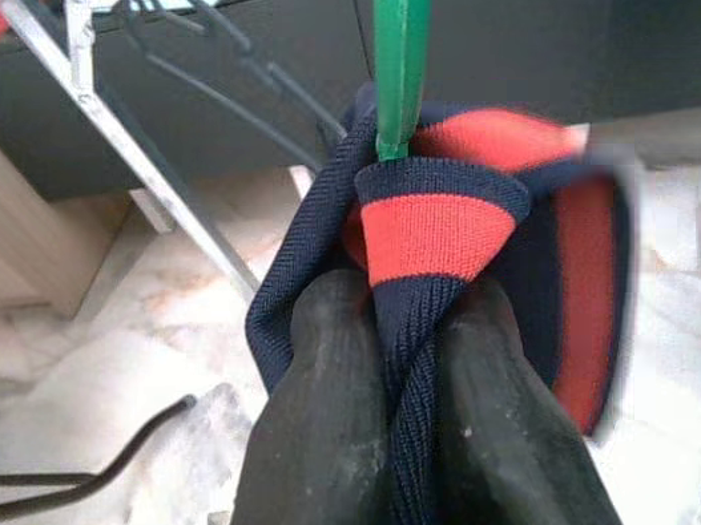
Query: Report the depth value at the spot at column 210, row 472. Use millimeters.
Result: 896 millimeters
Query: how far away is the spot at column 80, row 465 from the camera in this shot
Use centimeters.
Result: 96.8 centimeters
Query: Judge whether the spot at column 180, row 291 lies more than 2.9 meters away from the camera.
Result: nope
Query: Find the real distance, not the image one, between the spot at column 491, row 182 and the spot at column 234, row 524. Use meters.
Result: 0.054 meters
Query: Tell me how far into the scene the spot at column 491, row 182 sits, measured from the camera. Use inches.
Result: 2.9 inches
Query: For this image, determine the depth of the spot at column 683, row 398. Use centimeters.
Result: 77.8 centimeters
